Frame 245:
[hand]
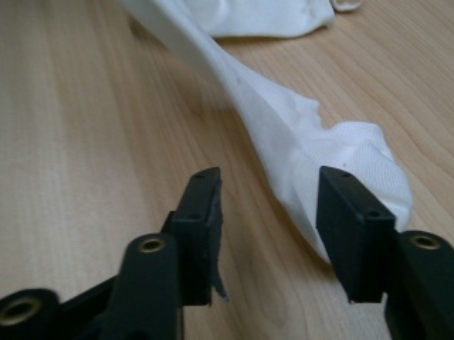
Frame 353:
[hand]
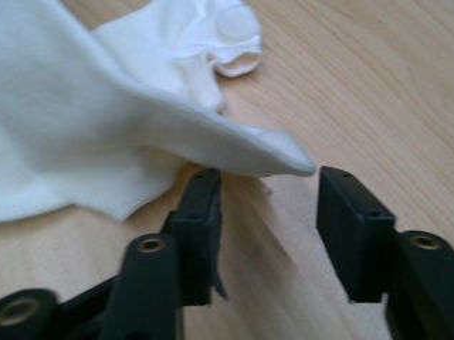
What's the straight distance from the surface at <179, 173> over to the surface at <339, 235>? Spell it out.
Seven centimetres
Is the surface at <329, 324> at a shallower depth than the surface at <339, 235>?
No
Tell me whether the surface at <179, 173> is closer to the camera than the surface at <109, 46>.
Yes
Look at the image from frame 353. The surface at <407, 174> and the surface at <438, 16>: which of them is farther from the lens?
The surface at <438, 16>
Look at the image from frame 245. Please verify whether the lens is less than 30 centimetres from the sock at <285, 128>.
Yes
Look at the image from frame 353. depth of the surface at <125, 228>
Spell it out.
Eleven centimetres
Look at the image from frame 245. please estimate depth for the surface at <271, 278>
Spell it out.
Twelve centimetres
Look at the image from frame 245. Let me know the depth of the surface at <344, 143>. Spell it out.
Fourteen centimetres
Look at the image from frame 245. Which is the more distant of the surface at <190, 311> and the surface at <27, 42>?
The surface at <27, 42>
